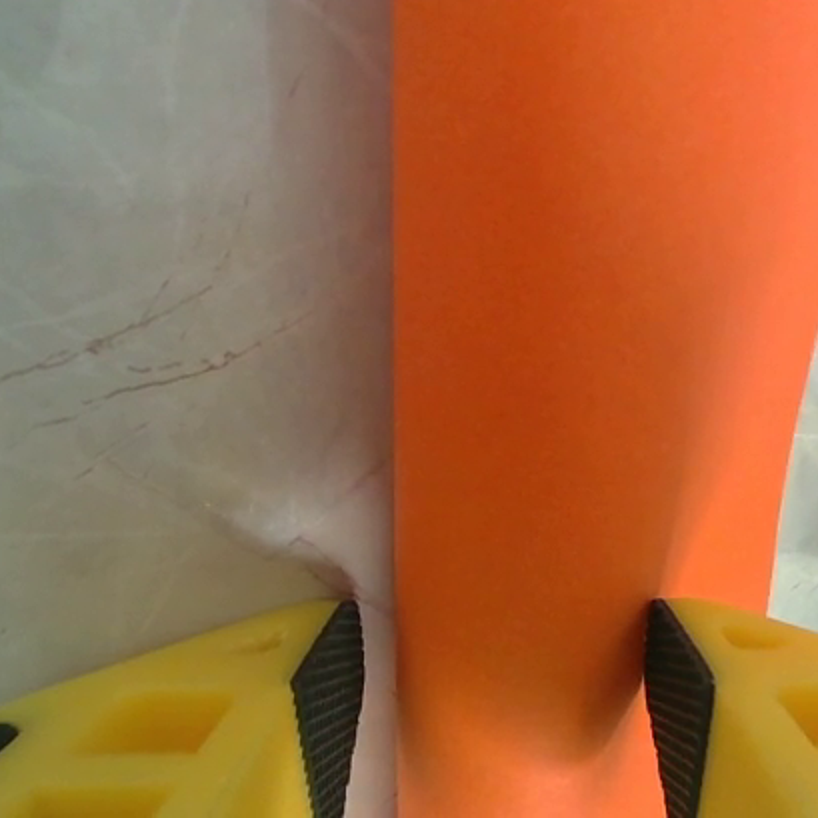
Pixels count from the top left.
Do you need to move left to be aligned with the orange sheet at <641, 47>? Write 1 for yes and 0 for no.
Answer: 0
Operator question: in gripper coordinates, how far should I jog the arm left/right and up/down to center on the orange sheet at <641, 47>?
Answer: Go 0.014 m right and 0.065 m up.
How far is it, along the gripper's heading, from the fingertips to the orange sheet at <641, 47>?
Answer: 0.013 m more.
